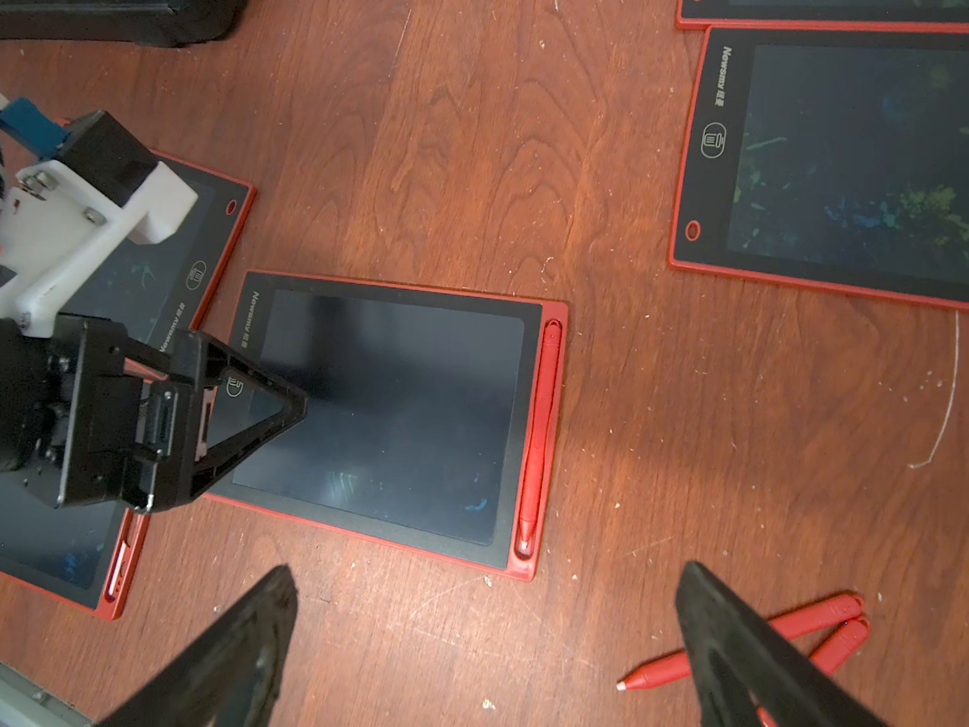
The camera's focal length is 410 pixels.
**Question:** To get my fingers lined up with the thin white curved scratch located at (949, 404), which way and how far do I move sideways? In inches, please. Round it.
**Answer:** Roughly 9in right.

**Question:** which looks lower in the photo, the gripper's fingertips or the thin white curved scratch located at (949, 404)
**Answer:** The gripper's fingertips are lower in the photo.

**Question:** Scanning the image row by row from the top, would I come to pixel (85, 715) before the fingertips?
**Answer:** No.

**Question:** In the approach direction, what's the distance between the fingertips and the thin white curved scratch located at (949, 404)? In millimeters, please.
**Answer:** 104mm from the fingertips.

